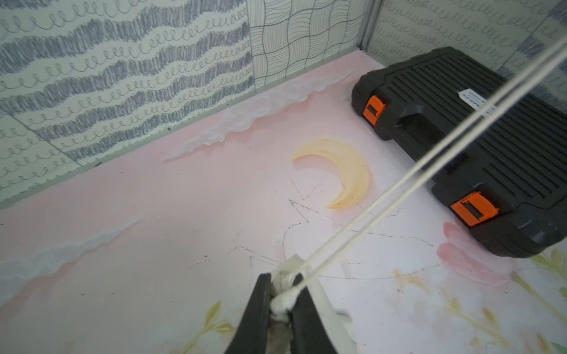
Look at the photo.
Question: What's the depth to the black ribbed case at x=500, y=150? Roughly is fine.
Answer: 31 cm

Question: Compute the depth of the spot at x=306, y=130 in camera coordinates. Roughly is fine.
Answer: 44 cm

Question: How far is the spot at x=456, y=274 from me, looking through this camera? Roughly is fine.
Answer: 29 cm

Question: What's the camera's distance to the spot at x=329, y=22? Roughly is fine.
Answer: 53 cm

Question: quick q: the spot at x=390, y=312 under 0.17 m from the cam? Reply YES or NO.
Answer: NO

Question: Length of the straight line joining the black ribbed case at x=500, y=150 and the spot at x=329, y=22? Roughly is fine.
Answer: 46 cm

